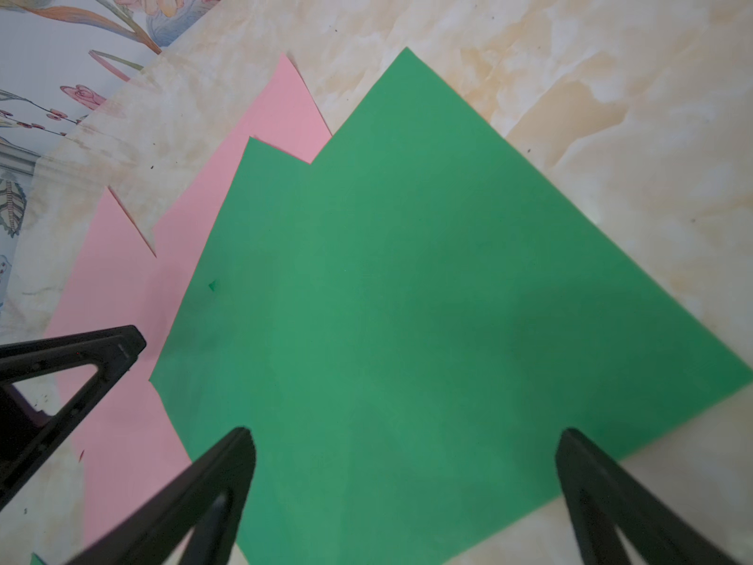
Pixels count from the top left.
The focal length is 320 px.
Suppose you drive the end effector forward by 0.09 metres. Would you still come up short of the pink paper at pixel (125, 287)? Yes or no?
Yes

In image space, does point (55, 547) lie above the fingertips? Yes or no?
No

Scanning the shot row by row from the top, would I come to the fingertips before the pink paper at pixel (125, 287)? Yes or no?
No

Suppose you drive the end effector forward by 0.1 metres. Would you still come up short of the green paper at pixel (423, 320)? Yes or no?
No

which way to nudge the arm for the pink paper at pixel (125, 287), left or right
Left

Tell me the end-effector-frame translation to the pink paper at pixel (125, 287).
Left: 0.259 metres, down: 0.054 metres and forward: 0.188 metres

